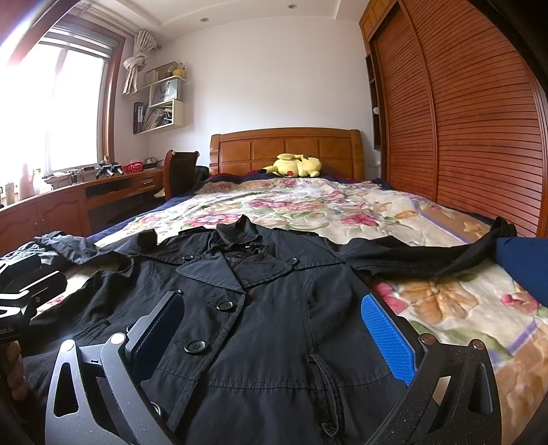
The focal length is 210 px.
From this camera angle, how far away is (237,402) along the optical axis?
0.381ft

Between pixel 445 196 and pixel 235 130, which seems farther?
pixel 235 130

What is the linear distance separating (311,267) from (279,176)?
1341 mm

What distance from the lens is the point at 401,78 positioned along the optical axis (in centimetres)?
90.9

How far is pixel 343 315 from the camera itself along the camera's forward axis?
22.6cm

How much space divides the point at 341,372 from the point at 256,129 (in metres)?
1.977

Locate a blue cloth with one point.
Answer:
(524, 264)

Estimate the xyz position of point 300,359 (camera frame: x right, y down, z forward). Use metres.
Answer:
(0.025, 0.111, 0.161)

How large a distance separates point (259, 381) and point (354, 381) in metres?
0.076

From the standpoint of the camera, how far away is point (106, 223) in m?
1.133

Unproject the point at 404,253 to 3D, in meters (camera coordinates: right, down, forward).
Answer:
(0.212, 0.034, 0.293)

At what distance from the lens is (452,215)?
0.479m

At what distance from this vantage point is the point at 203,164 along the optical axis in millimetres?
1931

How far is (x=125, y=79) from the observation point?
4.232 ft

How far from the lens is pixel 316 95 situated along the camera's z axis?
5.414 ft

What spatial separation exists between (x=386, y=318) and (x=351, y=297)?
0.183 m

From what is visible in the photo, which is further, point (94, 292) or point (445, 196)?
point (445, 196)

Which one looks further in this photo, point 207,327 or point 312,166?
point 312,166
